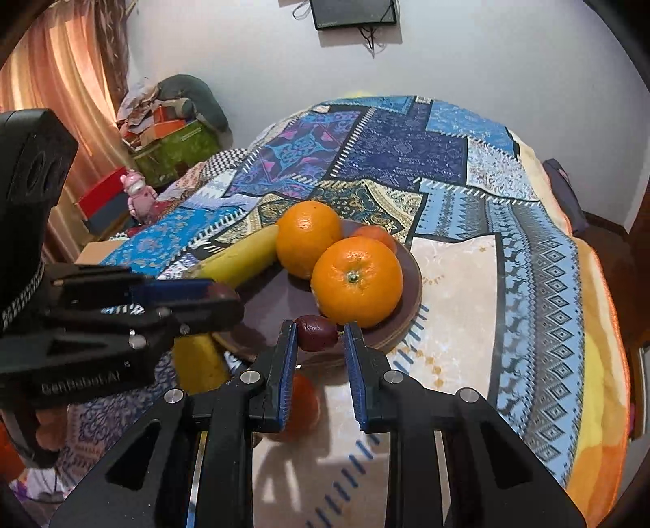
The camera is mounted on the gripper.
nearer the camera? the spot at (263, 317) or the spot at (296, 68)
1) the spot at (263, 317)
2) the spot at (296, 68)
1
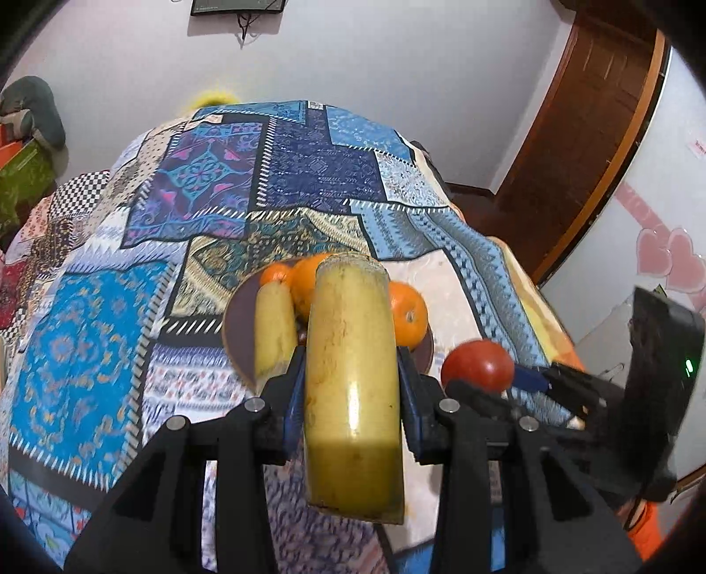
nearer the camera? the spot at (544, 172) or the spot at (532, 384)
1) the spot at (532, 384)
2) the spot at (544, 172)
1
